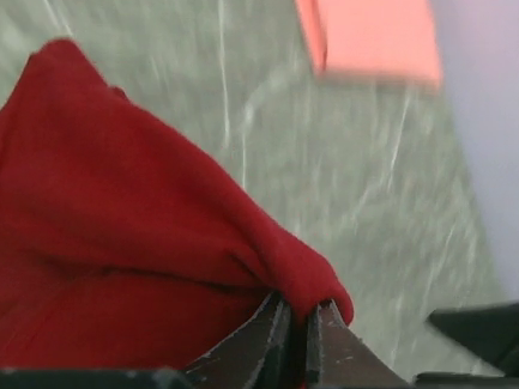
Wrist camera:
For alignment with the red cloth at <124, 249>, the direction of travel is left.
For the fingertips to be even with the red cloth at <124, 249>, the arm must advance 1.0 cm.
